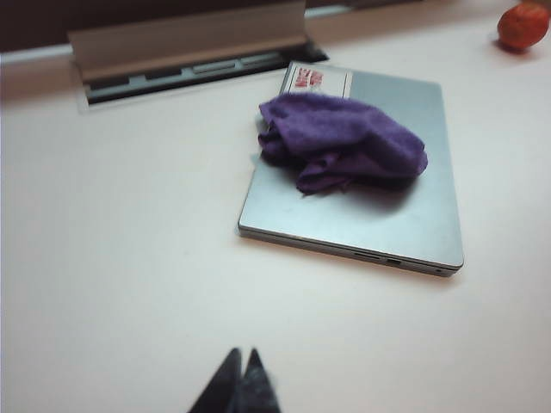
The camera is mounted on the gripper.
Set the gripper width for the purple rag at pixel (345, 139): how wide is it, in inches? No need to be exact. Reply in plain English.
The width across the purple rag at pixel (345, 139) works out to 6 in.
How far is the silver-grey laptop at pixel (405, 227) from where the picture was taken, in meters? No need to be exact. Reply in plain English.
The silver-grey laptop at pixel (405, 227) lies at roughly 0.40 m from the camera.
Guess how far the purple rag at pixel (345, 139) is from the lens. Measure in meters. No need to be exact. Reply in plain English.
The purple rag at pixel (345, 139) has a depth from the camera of 0.40 m.
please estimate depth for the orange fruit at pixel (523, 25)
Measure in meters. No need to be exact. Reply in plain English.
The orange fruit at pixel (523, 25) has a depth from the camera of 0.66 m.
